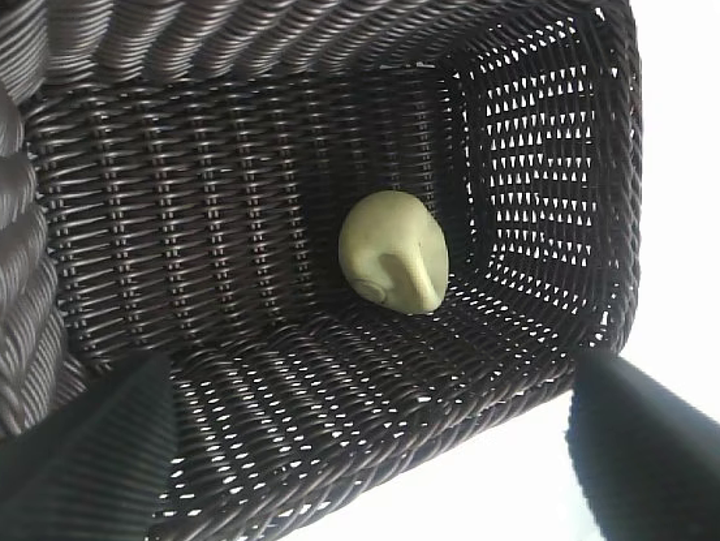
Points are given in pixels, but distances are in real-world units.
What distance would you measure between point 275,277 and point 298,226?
0.027m

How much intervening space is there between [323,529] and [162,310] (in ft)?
0.520

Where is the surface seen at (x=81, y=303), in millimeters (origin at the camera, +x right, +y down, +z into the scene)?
(-115, 13, 284)

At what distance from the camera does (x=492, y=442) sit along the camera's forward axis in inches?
17.47

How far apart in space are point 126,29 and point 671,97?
44.4 centimetres

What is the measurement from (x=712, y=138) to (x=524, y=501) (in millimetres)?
331

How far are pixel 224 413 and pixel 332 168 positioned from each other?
13.2 cm

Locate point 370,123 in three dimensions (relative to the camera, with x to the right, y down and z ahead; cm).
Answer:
(0.5, -7.6, 34.3)

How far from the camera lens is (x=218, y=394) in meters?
0.277

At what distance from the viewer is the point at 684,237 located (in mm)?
542

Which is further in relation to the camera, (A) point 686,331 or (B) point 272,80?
(A) point 686,331

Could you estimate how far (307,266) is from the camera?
0.333m

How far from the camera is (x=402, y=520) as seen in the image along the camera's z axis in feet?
1.336

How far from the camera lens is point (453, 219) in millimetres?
384

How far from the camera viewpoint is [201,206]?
0.303 m

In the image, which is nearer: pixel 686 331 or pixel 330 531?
pixel 330 531

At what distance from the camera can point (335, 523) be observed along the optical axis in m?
0.380

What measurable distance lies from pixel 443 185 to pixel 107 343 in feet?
0.633

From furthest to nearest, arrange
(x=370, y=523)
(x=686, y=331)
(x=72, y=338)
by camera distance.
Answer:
(x=686, y=331) → (x=370, y=523) → (x=72, y=338)

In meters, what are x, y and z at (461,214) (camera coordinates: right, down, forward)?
(0.059, -0.032, 0.386)

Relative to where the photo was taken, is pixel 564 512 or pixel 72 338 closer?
pixel 72 338

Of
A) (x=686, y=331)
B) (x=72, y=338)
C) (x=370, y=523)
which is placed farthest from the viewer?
(x=686, y=331)

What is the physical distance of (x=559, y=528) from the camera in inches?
19.34
